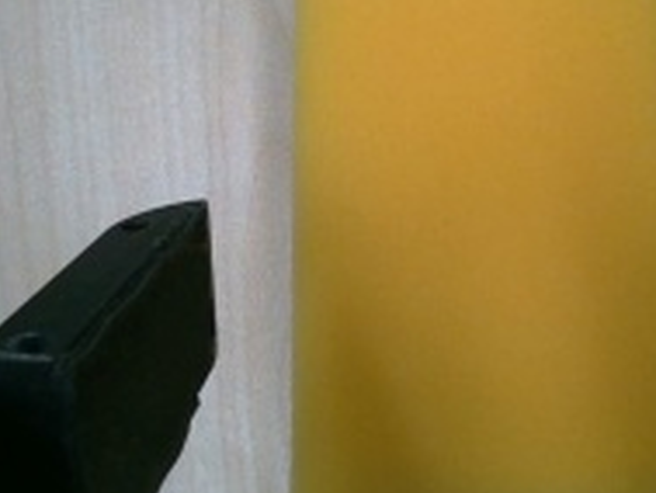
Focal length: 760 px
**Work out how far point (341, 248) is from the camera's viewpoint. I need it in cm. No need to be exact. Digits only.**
13

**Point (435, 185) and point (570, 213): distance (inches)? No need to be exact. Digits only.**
1

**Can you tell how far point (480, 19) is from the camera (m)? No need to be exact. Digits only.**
0.13

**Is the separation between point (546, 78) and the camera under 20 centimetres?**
Yes

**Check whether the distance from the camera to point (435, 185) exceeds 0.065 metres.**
Yes

